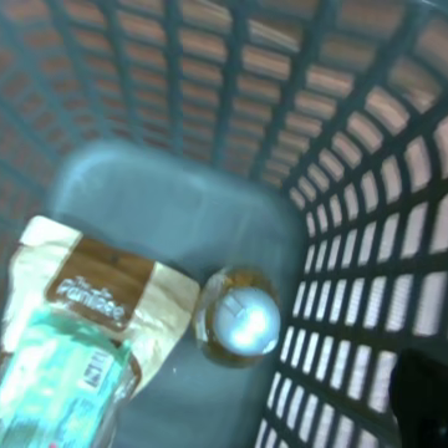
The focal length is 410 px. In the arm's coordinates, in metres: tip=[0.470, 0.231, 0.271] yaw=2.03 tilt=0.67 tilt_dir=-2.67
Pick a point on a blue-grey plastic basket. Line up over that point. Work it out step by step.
Blue-grey plastic basket: at (327, 141)
Spot straight below the gripper: (185, 327)
Error right in the picture ≈ 0.088 m
Error up in the picture ≈ 0.117 m
Picture right, in the arm's axes = (cos(yaw), sin(yaw)) = (cos(2.03), sin(2.03)) = (-0.443, 0.896)
Picture up, in the arm's axes = (-sin(yaw), cos(yaw)) = (-0.896, -0.443)
Move = error right × picture right + error up × picture up = 0.088 × (-0.443, 0.896) + 0.117 × (-0.896, -0.443) = (-0.144, 0.027) m
Target = tip + move = (0.470, 0.231) + (-0.144, 0.027) = (0.326, 0.258) m
Distance to move = √((-0.144)² + 0.027²) = 0.147 m
Lined up already (within 0.02 m)? 0.147 ≥ 0.02, so no
